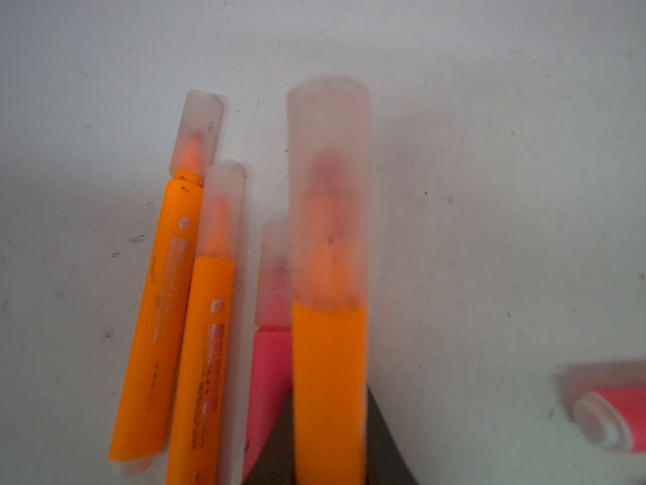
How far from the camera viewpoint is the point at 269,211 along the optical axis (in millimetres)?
118

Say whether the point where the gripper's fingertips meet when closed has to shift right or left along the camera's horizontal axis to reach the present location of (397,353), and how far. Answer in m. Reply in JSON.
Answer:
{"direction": "right", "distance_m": 0.026}

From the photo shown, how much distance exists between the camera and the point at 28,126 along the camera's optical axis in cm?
14.4

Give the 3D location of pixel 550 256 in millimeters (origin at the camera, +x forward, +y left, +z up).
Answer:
(101, -87, -5)

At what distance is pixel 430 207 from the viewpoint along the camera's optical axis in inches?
4.37

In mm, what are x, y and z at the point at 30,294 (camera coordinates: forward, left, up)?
(121, 127, -21)

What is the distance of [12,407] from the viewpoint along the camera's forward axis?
111 mm

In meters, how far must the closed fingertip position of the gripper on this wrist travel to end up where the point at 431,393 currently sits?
0.04

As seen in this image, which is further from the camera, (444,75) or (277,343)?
(444,75)

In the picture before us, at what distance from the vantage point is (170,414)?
101 millimetres

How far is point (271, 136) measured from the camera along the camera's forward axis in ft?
0.42

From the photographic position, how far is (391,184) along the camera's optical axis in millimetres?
115

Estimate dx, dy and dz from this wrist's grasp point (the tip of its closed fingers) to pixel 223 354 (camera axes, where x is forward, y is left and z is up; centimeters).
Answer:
(0.5, 3.7, 1.1)

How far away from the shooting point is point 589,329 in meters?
0.09

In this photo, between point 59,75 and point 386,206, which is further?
point 59,75

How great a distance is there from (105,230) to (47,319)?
4.0 centimetres

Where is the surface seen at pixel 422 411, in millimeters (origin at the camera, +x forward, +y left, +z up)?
(95, -35, -55)

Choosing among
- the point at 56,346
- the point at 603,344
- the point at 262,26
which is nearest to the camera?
the point at 603,344

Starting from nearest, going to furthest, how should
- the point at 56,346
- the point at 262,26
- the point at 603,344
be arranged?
the point at 603,344
the point at 56,346
the point at 262,26

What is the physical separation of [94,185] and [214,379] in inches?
4.13

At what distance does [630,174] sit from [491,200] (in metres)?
0.06

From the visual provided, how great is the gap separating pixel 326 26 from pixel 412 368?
0.16 metres

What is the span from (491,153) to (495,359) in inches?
3.03

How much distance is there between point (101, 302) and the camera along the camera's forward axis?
0.12 meters

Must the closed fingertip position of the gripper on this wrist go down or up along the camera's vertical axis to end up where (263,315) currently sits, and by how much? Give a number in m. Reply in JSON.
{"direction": "up", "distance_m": 0.025}

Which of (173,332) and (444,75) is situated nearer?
(173,332)

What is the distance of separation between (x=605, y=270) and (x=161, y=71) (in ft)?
0.71
